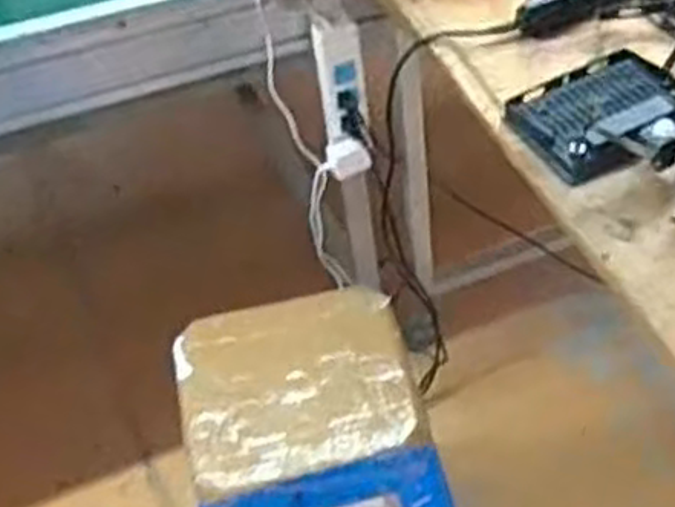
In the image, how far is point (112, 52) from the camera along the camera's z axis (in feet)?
4.943

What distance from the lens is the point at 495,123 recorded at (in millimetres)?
1140

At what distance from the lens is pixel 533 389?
1835 millimetres

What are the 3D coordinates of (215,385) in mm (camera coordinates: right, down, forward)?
(-144, 164, 1307)

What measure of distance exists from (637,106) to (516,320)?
32.21 inches

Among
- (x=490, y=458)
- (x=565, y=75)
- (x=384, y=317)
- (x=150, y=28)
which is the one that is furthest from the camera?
(x=490, y=458)

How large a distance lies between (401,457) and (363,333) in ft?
0.584

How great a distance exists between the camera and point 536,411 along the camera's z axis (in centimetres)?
182.5

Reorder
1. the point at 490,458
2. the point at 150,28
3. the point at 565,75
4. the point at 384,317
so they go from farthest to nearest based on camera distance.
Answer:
the point at 490,458
the point at 150,28
the point at 384,317
the point at 565,75

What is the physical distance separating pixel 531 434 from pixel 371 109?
26.29 inches

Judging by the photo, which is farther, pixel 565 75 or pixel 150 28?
pixel 150 28

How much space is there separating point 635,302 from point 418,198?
83.8 cm

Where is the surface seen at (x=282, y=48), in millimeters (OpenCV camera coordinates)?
(-69, -291, 1532)

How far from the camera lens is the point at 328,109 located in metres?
1.559

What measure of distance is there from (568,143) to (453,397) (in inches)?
34.04

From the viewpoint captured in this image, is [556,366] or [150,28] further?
[556,366]

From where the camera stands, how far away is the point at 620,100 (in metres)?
1.120

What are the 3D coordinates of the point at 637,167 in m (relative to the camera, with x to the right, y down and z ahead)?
(0.321, -0.094, 1.066)

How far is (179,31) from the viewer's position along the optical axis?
1502mm

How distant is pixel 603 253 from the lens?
3.234 ft

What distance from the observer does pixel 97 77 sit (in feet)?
5.044

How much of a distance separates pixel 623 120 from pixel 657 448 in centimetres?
86.0
